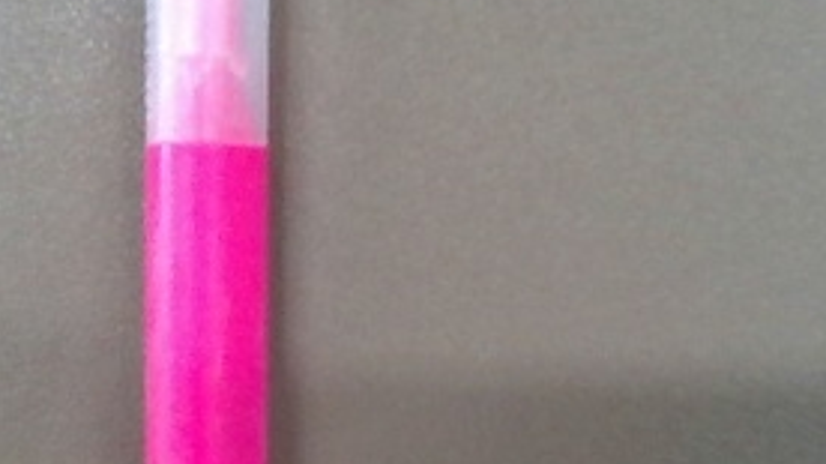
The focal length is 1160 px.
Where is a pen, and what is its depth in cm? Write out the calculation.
Position in the image: (207, 366)
Edges: (145, 369), (267, 369)
Apparent size = 267 − 145 = 122 px
Physical size ≈ 1.5 cm
Distance from the camera = focal length × physical size ÷ apparent size = 1160 × 1.5 ÷ 122 = 14.3 cm
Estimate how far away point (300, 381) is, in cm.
15.1
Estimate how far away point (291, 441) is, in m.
0.152
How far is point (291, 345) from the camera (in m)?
0.151
